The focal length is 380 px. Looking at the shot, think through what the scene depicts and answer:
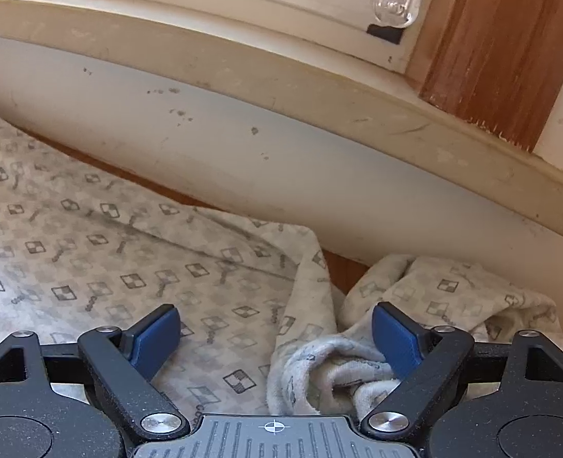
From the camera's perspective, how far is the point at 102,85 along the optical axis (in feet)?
0.76

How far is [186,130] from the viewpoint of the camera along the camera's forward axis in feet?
0.77

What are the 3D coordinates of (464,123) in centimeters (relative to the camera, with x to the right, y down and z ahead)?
(9.5, -5.4, 17.7)

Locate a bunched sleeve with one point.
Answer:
(330, 377)

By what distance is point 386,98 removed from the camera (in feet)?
0.55

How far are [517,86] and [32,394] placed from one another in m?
0.23

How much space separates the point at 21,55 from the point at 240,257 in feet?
0.79

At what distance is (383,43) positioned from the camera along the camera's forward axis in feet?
0.78

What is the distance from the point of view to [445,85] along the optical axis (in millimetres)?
179

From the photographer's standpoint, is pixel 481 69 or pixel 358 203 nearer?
pixel 481 69

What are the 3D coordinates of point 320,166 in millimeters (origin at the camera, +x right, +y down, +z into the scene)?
(24, -38, 228)

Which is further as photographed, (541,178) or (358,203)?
(358,203)

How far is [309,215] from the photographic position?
0.802 feet

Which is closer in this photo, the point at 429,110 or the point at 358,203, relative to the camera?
the point at 429,110

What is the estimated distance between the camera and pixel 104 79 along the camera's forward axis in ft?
0.75

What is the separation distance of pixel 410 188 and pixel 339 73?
8.7cm

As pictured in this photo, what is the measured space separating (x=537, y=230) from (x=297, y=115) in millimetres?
175

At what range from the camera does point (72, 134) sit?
254mm
